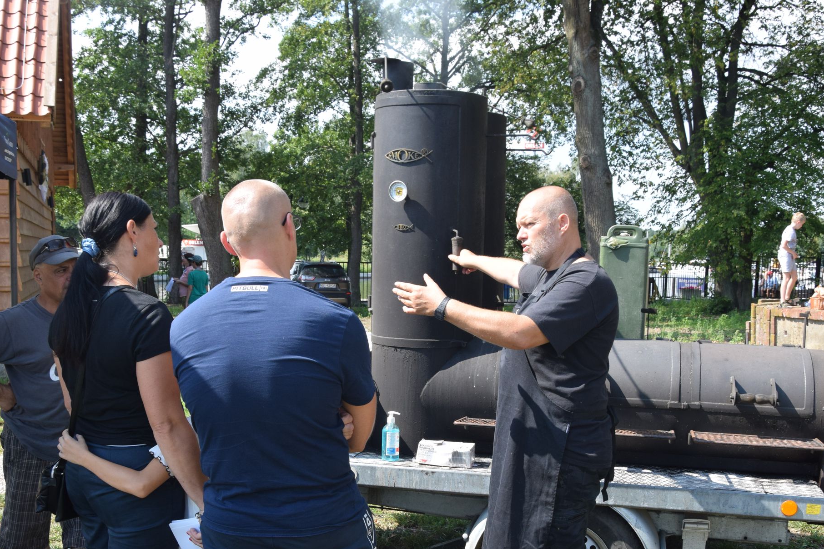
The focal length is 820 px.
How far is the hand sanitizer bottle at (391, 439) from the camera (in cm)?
411.3
